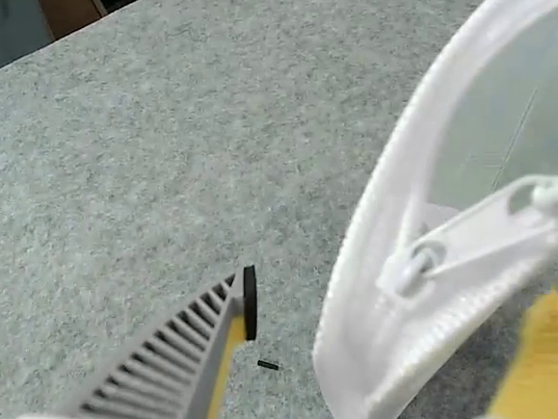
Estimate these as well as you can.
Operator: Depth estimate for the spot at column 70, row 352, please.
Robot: Maybe 30.1 cm.
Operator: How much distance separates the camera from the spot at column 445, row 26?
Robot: The spot at column 445, row 26 sits about 38.2 cm away.
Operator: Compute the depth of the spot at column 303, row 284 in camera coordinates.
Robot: Somewhere near 30.1 cm.
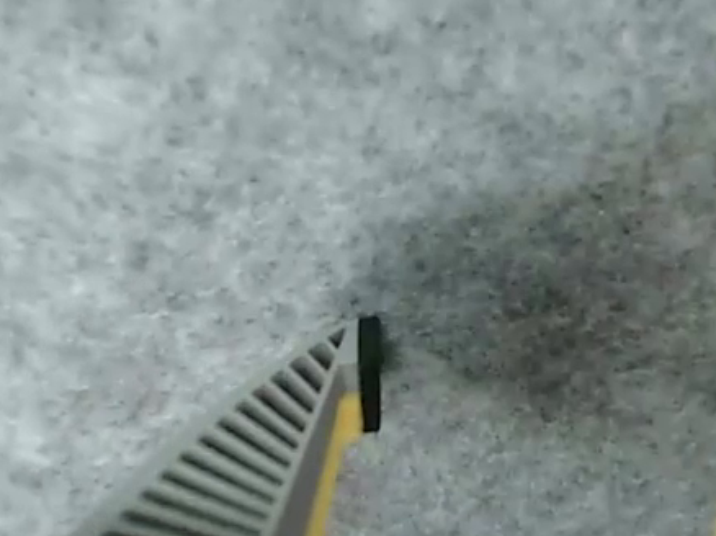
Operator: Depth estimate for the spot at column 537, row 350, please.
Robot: Maybe 11.6 cm.
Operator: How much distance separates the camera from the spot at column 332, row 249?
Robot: The spot at column 332, row 249 sits about 10.9 cm away.
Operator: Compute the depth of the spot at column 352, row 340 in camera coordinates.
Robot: Somewhere near 11.3 cm.
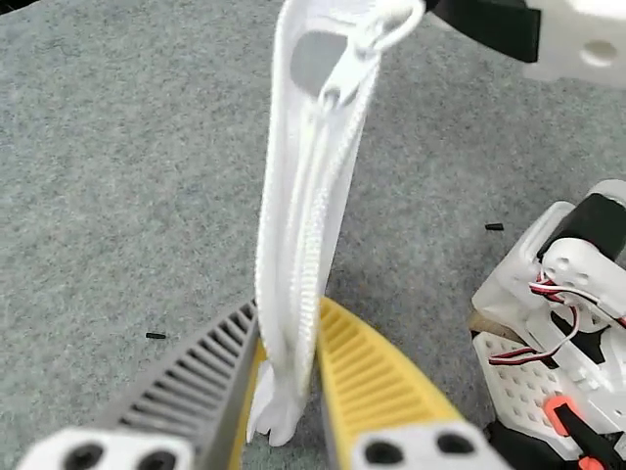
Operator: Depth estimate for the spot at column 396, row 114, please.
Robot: Maybe 40.3 cm.
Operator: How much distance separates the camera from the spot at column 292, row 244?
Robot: The spot at column 292, row 244 sits about 11.2 cm away.
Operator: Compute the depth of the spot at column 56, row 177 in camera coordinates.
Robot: Somewhere near 34.6 cm.
